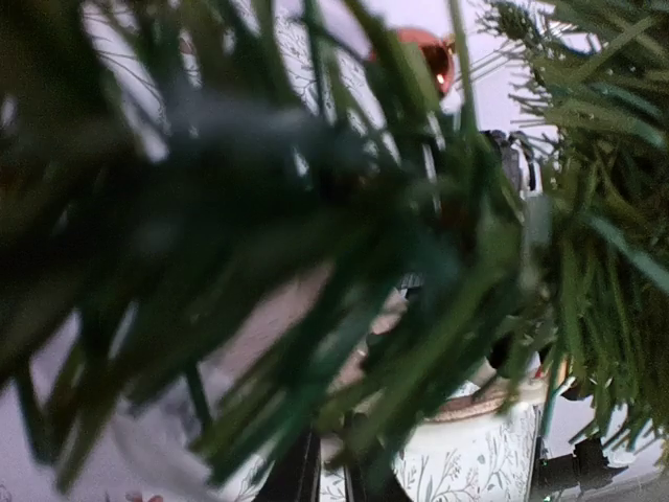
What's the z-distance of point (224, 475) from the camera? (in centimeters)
10.4 cm
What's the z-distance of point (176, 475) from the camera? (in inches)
3.6 in
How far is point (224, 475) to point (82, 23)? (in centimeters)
21.1 cm
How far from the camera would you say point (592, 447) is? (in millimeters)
402 mm
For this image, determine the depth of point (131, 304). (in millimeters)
107 mm
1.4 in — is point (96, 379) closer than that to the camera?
no
